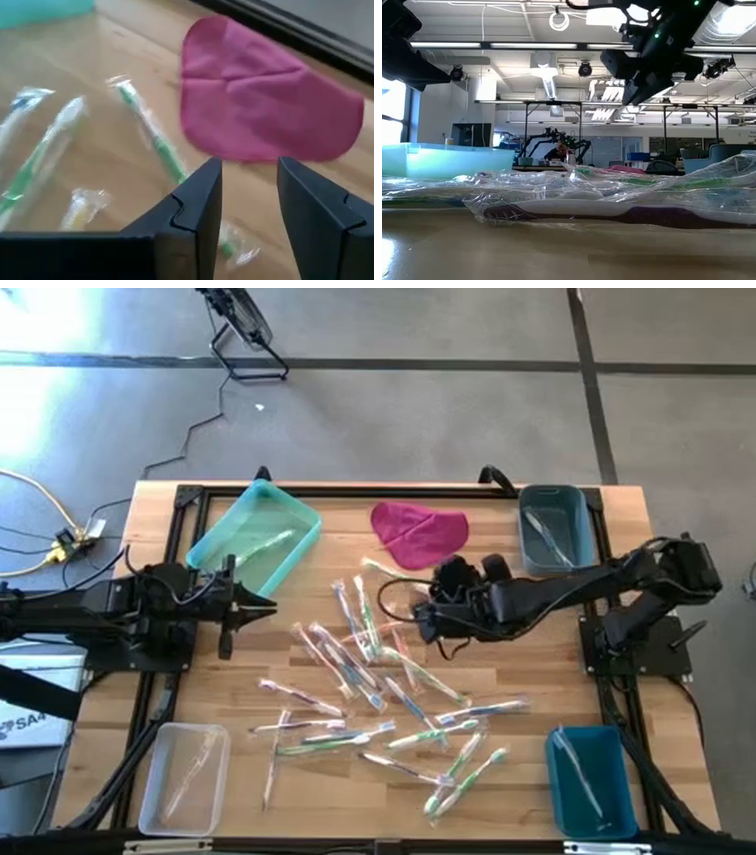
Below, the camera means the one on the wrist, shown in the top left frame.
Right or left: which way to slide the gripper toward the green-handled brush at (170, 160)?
left
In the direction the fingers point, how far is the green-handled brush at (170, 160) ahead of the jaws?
136 mm
